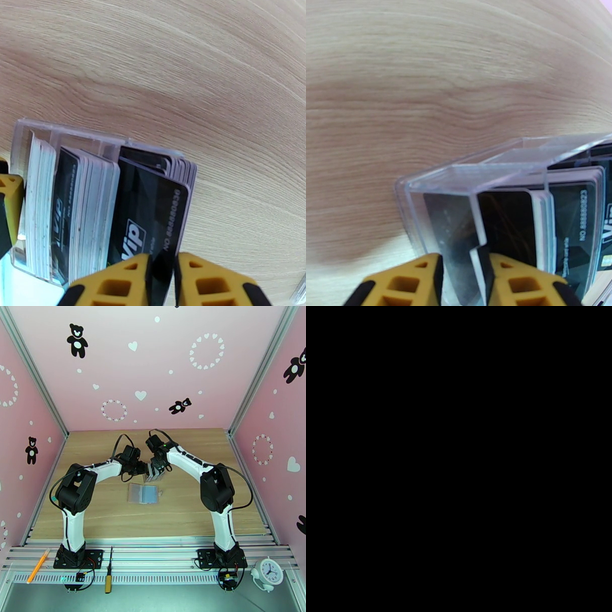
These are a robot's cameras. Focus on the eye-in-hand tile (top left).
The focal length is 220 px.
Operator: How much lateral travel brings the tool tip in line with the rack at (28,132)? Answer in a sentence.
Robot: In the left-right direction, the rack at (28,132) is displaced from the claw by 4.2 inches to the left.
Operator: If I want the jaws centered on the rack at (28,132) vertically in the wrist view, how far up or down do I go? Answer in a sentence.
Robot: In the tool frame, the up-or-down offset from the tool line to the rack at (28,132) is 1.2 inches up.
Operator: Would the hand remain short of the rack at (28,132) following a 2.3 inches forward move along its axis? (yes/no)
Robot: Yes.
